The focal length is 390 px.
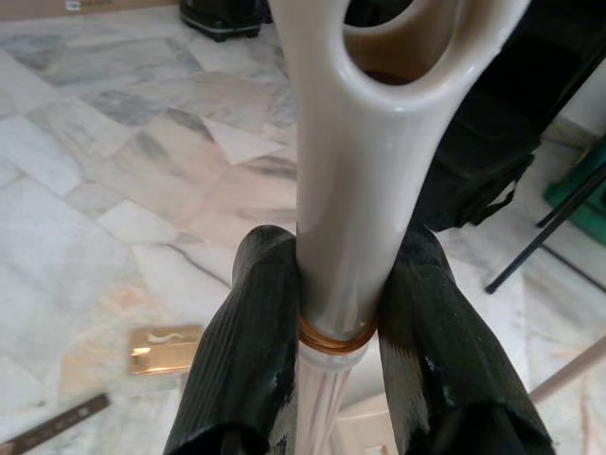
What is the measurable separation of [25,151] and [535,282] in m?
1.518

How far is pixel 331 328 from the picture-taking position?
89mm

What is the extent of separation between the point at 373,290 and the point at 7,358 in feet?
3.010

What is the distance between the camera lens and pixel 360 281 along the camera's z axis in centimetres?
7.7

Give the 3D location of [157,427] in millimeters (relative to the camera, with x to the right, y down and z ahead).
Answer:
(-281, 371, 705)

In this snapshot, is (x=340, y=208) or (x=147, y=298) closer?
(x=340, y=208)

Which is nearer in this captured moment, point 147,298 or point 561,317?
point 147,298

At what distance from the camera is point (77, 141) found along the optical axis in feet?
3.664

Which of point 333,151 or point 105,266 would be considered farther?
point 105,266

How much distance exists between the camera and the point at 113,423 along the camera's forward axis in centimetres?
69.7

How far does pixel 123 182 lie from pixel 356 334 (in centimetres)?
110.5

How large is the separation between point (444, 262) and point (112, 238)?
99.5cm

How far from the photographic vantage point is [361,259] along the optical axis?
0.237 ft

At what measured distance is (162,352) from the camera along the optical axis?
0.788m

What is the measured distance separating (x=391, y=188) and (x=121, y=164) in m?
1.182

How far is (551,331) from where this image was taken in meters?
1.066

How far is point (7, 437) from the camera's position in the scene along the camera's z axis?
2.142ft

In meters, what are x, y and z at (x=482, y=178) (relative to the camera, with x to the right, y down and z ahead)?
(0.455, -0.124, 1.023)

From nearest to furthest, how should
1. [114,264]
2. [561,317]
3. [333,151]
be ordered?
[333,151] < [114,264] < [561,317]

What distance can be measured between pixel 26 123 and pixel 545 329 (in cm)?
159.0

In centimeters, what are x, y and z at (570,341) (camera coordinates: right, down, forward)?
(70.9, 31.7, 105.6)

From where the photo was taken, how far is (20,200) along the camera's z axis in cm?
95.0

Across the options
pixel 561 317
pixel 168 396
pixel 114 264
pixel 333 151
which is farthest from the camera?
pixel 561 317
